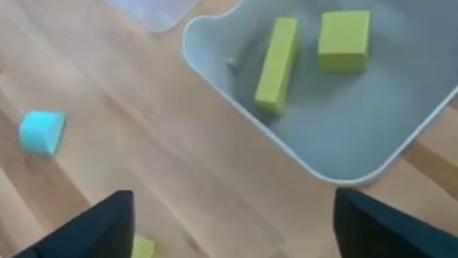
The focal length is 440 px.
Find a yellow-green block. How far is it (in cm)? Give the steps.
Location: (344, 37)
Edges: (343, 11), (343, 72)
Apparent size = 72 - 11 = 61 px
Real size ≈ 4.0 cm
Depth = focal length * real size / apparent size = 440 * 4.0 / 61 = 28.9 cm
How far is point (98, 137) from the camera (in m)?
0.367
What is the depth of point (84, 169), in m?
0.362
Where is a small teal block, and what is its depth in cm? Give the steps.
Location: (42, 124)
Edges: (36, 151), (45, 111)
Apparent size = sqrt((45 - 36)^2 + (151 - 111)^2) = 41 px
Real size ≈ 3.5 cm
Depth = focal length * real size / apparent size = 440 * 3.5 / 41 = 37.6 cm
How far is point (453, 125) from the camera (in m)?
0.276
